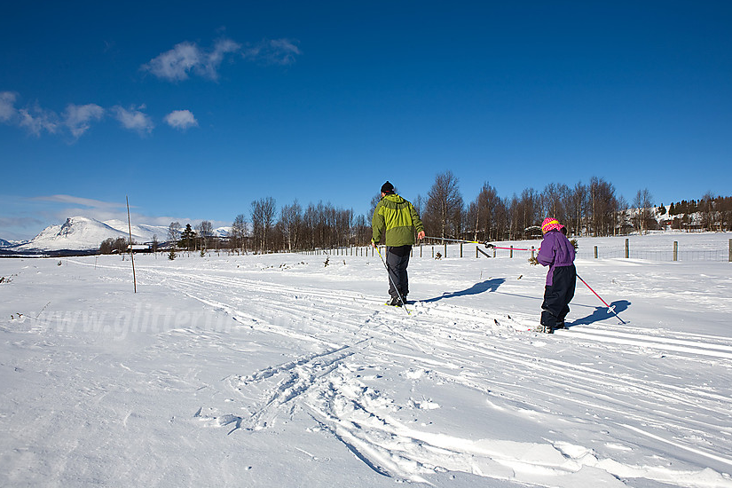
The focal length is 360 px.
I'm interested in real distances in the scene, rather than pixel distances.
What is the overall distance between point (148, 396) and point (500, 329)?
13.1 ft

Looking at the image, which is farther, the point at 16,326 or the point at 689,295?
the point at 689,295

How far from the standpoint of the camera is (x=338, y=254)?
157 ft

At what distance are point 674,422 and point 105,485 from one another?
10.3 ft

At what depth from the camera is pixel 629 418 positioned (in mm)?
2305

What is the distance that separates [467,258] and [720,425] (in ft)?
62.8

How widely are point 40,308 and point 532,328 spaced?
7.19 metres

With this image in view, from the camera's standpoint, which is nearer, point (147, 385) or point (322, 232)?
point (147, 385)

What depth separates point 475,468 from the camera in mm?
1725

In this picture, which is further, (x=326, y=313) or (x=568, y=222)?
(x=568, y=222)

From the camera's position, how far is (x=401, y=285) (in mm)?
6451

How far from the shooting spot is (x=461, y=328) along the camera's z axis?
4776 mm

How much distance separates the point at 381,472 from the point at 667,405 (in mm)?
2229

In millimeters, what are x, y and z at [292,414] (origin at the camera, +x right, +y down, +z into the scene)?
(-451, 1046, 2201)

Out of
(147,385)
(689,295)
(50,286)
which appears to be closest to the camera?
(147,385)

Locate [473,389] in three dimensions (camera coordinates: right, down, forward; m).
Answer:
(0.82, 1.10, 2.73)

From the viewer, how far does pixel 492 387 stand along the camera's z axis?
110 inches

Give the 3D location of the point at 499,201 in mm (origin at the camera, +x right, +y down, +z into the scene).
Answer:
(25777, -8149, 69506)

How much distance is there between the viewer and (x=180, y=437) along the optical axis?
186 centimetres

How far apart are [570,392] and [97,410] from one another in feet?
10.4

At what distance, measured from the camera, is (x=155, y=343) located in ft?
12.0

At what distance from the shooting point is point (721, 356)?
3.57 metres

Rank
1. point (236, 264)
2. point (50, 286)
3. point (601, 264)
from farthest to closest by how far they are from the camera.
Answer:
point (236, 264) > point (601, 264) > point (50, 286)
